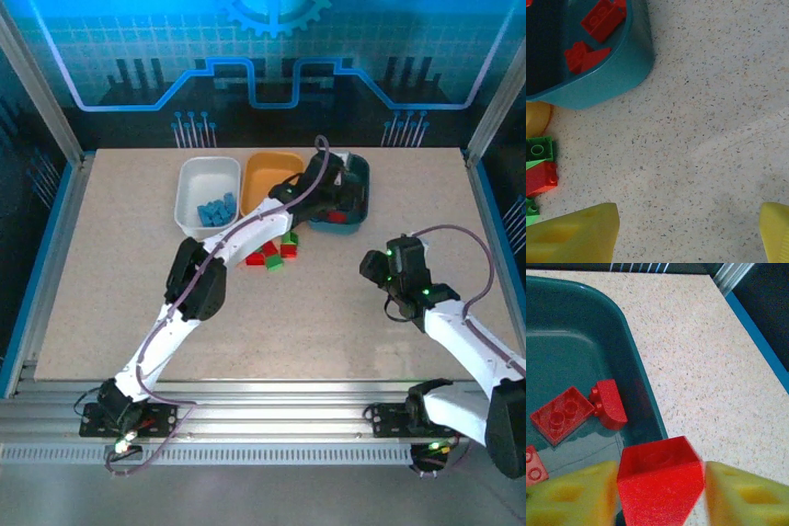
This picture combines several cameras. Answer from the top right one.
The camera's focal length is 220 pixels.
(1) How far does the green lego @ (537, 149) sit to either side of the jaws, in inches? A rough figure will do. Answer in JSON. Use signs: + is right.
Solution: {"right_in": -7}
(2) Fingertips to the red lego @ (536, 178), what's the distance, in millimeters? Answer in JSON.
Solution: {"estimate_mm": 241}
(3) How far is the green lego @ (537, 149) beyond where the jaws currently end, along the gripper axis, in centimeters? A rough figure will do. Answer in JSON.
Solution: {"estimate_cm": 16}
